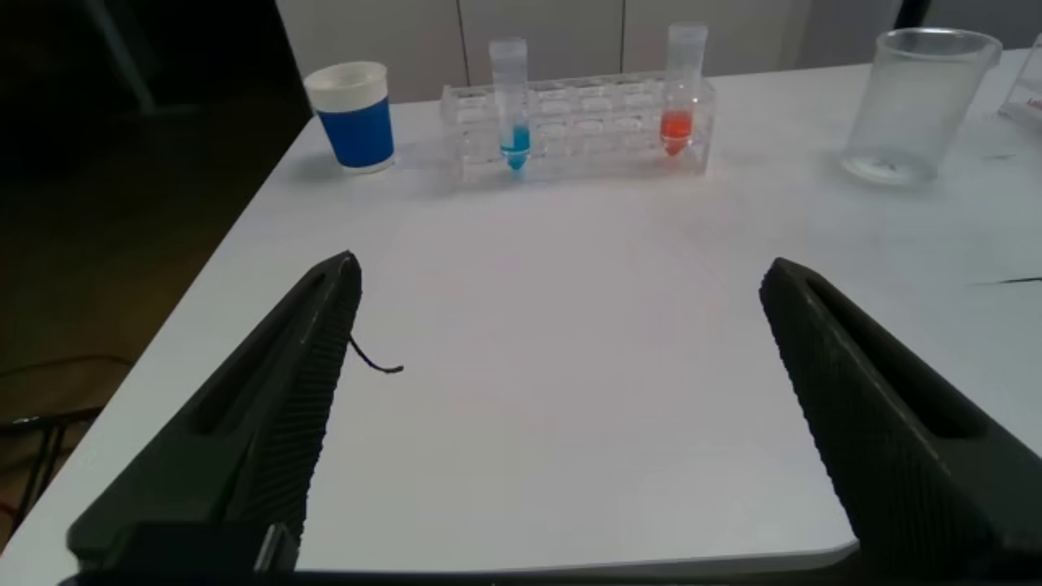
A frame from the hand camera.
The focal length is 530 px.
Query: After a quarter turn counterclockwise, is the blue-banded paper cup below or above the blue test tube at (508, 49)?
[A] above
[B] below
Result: B
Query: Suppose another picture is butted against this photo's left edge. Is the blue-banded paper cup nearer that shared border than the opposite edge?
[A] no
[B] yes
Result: B
